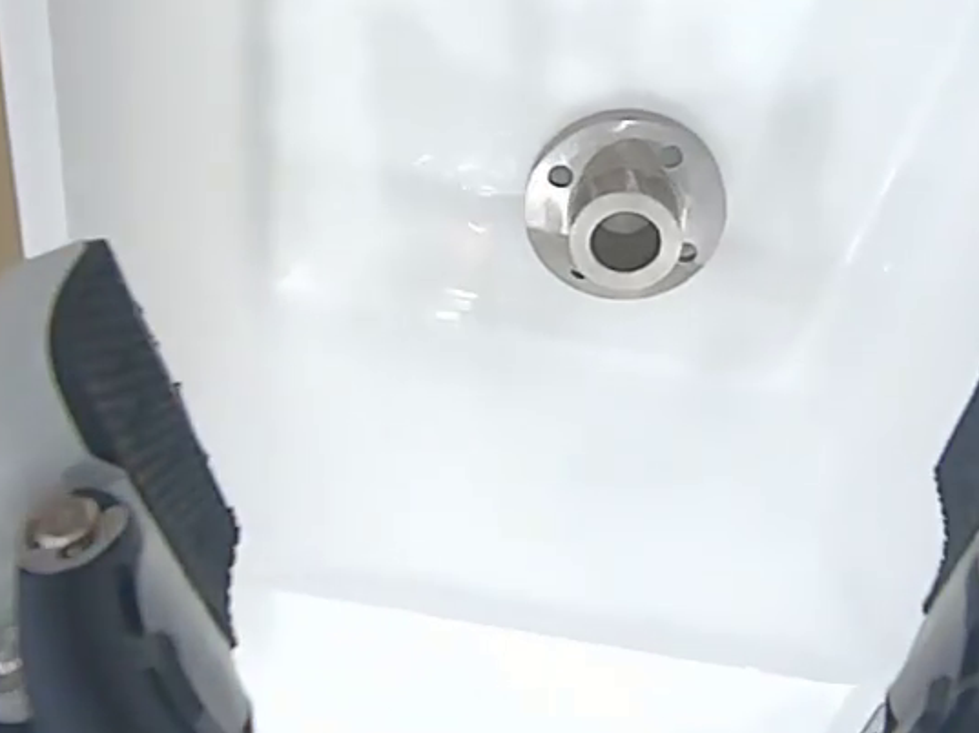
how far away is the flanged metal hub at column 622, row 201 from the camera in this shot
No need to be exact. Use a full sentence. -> The flanged metal hub at column 622, row 201 has a depth from the camera of 22 centimeters.
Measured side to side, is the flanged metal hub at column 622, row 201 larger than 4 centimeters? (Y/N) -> Y.
